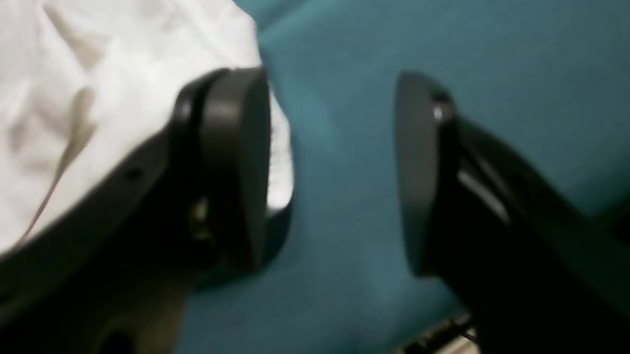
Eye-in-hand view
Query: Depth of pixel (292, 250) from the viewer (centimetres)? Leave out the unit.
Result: 22.8
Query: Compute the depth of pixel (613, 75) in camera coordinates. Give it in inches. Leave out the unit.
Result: 8.2
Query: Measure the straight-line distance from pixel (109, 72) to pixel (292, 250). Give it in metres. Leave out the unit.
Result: 0.135
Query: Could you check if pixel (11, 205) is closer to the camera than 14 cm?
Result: No.
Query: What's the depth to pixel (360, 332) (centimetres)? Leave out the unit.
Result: 21.2
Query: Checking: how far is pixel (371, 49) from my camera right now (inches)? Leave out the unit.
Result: 9.4
